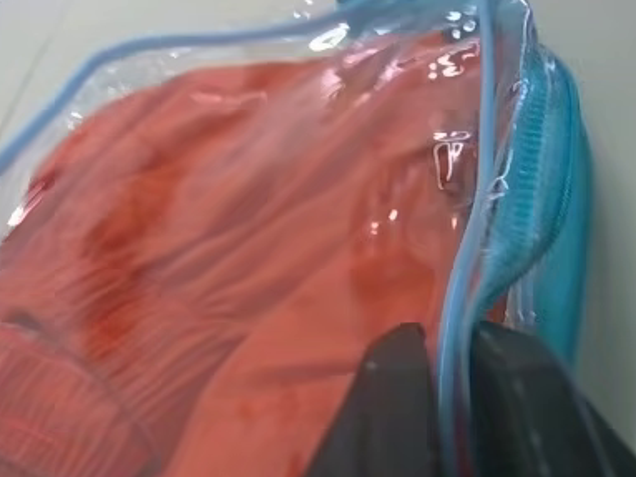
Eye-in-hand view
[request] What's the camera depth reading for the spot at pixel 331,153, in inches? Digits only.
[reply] 6.7
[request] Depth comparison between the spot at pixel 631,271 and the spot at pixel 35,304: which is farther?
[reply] spot at pixel 35,304
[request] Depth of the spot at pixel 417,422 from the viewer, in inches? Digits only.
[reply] 2.5
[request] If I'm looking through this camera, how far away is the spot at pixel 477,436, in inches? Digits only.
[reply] 2.9
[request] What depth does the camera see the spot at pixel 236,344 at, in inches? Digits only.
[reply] 5.6
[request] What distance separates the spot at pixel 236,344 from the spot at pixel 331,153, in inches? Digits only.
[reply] 2.2
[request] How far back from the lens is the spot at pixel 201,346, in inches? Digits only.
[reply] 5.8
